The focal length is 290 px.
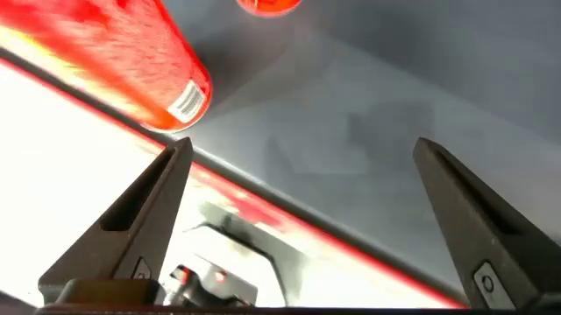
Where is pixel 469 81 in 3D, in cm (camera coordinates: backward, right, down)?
(-23.6, 15.9, -6.3)

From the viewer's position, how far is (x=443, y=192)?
3.99 inches

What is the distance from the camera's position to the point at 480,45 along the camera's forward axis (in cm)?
24.3

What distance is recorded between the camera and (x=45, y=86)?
24.9cm

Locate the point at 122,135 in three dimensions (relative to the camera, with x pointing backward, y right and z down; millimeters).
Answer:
(-243, -133, -19)

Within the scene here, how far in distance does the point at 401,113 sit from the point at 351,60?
6.0 centimetres

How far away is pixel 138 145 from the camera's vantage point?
24.3 cm

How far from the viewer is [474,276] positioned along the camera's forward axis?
8.4 centimetres

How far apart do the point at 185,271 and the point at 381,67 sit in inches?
36.18

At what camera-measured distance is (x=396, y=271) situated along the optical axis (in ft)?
0.699

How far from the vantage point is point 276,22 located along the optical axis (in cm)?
24.7

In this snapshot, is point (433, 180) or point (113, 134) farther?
point (113, 134)

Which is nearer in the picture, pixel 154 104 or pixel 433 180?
pixel 433 180

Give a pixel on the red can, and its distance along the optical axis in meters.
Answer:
[131, 60], 0.137 meters

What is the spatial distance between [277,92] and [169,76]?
0.094 m

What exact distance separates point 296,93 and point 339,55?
5.0cm

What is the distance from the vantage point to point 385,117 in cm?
23.0

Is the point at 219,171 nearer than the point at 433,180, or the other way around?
the point at 433,180
